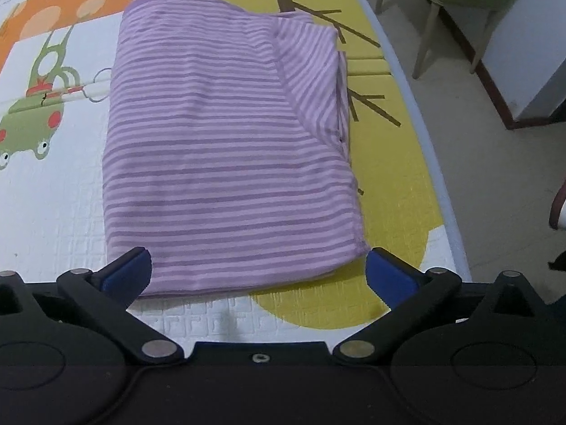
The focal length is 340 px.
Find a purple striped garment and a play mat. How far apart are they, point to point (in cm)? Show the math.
Purple striped garment: pixel (226, 137), depth ≈ 27.7 cm
Play mat: pixel (36, 201), depth ≈ 29.3 cm
Gap across the image ≈ 21.5 cm
Depth gap = 29.3 − 27.7 = 1.6 cm
Distance = √(gap across the image² + depth gap²) = √(21.5² + 1.6²) = 21.6 cm
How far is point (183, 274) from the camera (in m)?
0.24
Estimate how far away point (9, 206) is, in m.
0.29
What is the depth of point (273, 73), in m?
0.32
